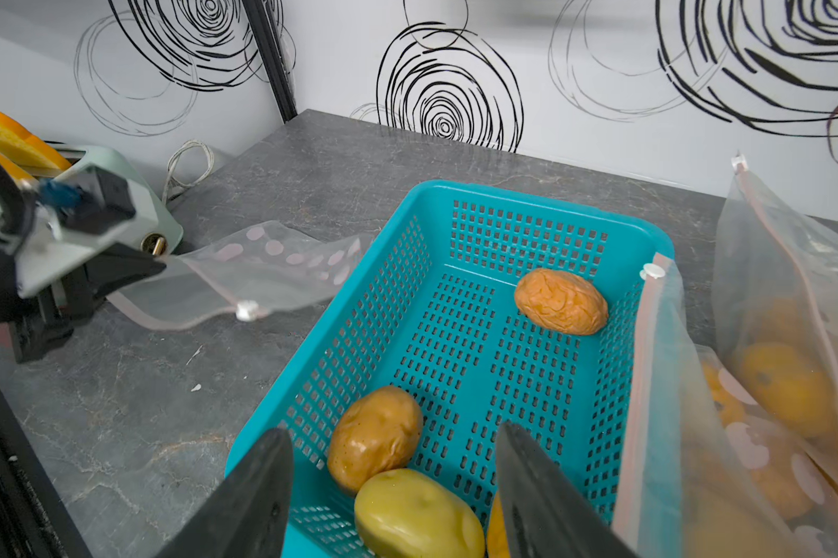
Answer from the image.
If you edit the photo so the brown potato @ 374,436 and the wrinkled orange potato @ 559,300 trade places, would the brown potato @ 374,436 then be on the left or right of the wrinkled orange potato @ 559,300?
right
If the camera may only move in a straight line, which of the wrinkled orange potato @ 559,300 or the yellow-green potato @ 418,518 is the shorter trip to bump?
the yellow-green potato
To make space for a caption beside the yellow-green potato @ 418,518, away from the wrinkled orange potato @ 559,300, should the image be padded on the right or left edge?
left
